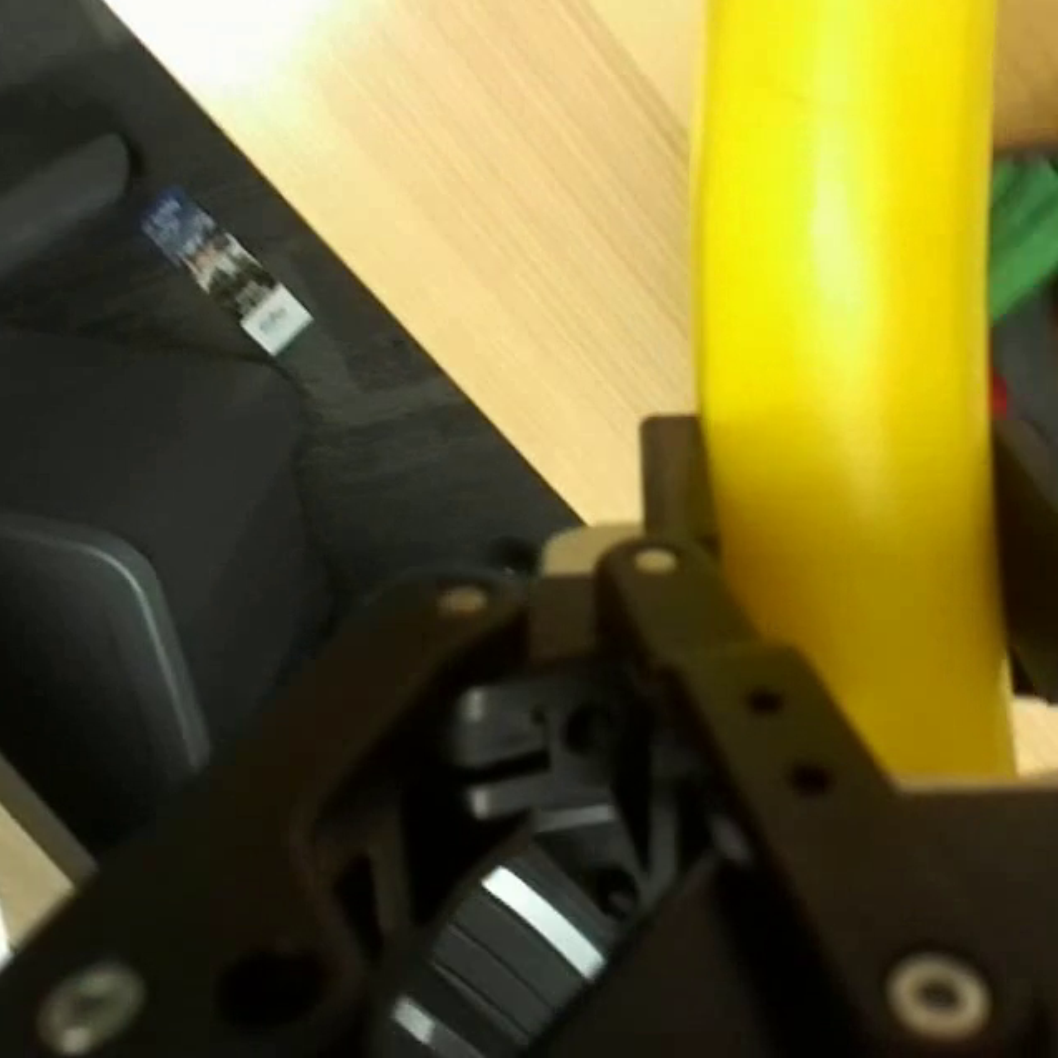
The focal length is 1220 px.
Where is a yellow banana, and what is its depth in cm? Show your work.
Position in the image: (852, 196)
Opposite edges: (695, 323), (987, 322)
Span in pixels = sqrt((987 - 695)^2 + (323 - 322)^2) = 292 px
Actual span: about 3.5 cm
Depth = focal length * actual span / span in pixels = 1220 * 3.5 / 292 = 14.6 cm
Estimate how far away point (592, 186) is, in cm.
38.4
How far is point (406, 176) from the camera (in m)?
0.397
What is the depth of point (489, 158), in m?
0.387
